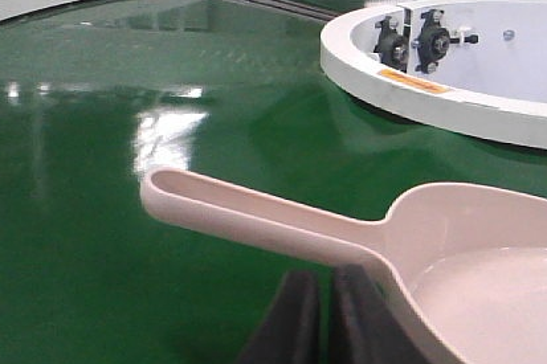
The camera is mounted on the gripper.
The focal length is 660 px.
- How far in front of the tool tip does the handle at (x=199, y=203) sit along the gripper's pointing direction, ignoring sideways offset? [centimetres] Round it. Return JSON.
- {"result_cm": 18}
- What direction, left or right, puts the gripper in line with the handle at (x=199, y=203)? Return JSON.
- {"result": "left"}
